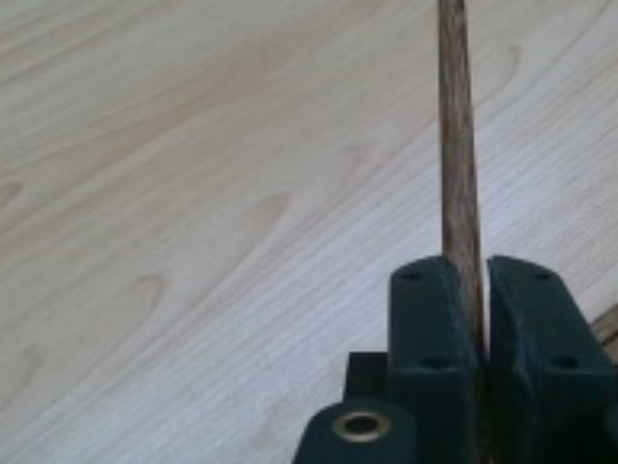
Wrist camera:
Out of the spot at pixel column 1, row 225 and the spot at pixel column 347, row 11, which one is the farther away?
the spot at pixel column 347, row 11
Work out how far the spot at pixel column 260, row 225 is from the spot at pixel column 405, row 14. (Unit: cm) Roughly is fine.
approximately 12 cm
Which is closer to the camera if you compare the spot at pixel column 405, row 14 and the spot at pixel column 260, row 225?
the spot at pixel column 260, row 225
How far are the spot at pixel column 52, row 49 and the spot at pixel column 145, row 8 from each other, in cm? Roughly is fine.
approximately 4 cm
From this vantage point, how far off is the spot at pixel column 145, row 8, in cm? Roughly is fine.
approximately 30 cm
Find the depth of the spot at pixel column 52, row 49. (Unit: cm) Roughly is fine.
approximately 29 cm
